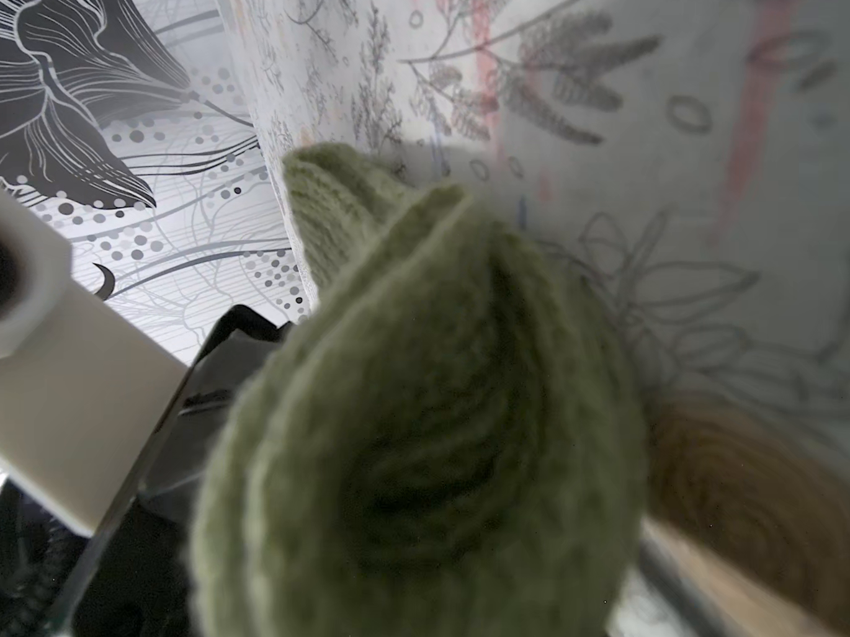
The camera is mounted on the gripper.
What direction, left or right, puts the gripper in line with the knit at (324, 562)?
left

